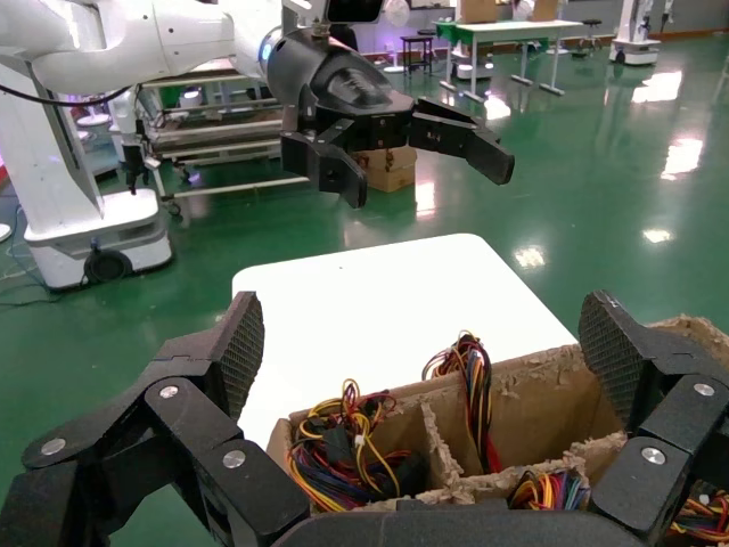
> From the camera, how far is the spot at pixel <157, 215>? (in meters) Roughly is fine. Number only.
2.07
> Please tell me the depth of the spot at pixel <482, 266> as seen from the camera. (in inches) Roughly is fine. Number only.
41
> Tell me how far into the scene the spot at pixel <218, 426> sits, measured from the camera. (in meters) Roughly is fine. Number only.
0.09
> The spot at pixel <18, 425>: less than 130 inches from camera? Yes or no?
Yes.
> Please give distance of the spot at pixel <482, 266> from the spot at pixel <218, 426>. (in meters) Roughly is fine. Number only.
0.99
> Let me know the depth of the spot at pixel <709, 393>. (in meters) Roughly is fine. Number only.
0.09
